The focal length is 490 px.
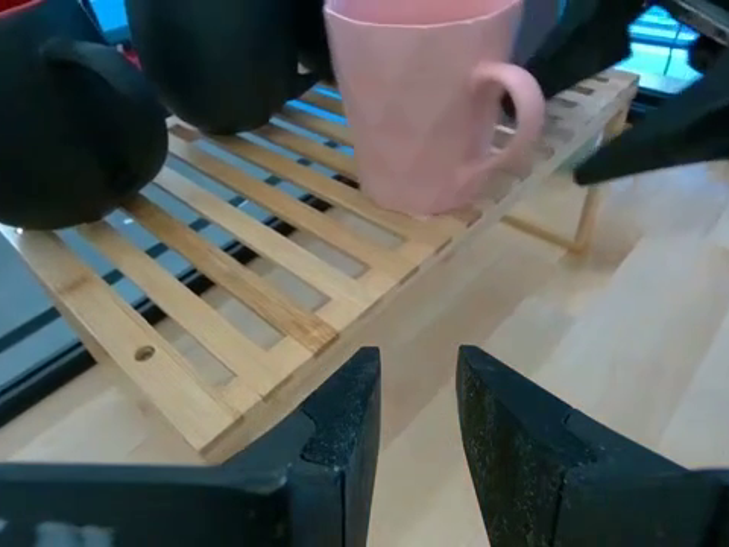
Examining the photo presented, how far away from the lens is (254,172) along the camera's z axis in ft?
1.020

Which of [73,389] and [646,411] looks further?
[73,389]

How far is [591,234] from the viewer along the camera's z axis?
46.9cm

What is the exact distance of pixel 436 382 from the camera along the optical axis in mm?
383

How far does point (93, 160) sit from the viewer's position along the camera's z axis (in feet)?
0.798

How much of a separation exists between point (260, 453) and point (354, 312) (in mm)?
157

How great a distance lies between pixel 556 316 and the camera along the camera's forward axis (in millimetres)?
420

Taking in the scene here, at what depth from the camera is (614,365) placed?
1.246 feet

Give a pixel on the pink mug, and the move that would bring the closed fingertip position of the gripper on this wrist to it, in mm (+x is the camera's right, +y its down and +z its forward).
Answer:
(422, 99), offset (14, -95, 101)

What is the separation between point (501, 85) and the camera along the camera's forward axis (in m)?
0.212

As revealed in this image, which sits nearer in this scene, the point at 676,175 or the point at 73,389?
the point at 73,389

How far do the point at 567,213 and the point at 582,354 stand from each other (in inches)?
7.34

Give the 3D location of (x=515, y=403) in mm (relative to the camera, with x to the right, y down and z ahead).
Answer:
(24, 20, 76)

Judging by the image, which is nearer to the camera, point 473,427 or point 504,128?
point 473,427

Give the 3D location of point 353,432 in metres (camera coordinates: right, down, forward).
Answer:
(-0.002, 0.022, 0.067)

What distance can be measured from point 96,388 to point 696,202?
0.609 m

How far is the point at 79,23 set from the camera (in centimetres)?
22.6

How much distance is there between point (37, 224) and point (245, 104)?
0.136 metres
